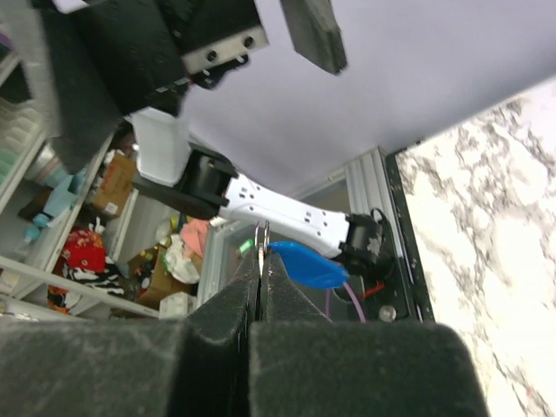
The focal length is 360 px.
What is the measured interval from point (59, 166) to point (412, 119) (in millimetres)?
2016

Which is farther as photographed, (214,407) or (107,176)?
(107,176)

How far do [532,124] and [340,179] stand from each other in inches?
15.17

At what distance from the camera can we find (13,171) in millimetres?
1824

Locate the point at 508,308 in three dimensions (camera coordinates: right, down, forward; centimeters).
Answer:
(32.5, 14.1, 49.0)

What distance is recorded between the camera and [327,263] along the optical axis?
15.7 centimetres

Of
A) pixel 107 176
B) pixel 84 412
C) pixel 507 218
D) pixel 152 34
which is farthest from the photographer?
pixel 107 176

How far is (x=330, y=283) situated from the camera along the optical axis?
0.538 feet

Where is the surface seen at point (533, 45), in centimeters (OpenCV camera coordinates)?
(44.4, -28.4, 61.0)

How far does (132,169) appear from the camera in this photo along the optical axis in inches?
95.90

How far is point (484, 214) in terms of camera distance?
1.896 ft

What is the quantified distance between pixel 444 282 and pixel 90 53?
572 millimetres

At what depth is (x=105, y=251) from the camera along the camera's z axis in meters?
2.045

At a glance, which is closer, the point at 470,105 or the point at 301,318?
the point at 301,318

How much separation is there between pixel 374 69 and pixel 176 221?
6.860 ft

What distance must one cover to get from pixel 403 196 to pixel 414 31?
0.974ft

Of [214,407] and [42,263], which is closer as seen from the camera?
[214,407]

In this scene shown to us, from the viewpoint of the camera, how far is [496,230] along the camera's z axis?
1.815 ft

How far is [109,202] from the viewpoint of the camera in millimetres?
2211

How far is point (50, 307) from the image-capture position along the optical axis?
2.010 metres

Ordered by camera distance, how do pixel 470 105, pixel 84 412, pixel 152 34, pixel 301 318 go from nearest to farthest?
pixel 84 412, pixel 301 318, pixel 152 34, pixel 470 105

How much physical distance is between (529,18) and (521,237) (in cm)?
36.0

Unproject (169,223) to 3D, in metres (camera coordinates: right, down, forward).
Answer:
(-0.773, 0.110, 2.531)
